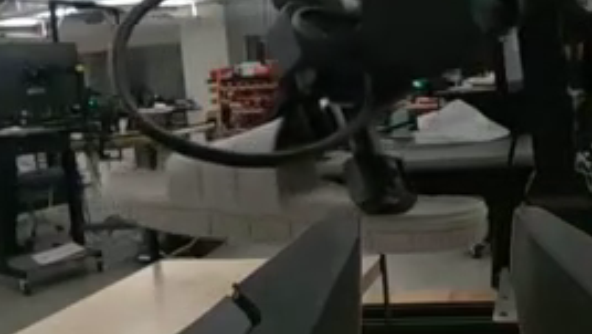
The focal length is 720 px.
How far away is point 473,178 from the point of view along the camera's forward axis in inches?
37.66

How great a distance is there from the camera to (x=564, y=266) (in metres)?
0.082

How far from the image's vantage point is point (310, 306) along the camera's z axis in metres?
0.074

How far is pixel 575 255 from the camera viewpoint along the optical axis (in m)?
0.084

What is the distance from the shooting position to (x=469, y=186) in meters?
0.964

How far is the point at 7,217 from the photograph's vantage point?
4.067 m

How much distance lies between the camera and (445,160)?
991 millimetres
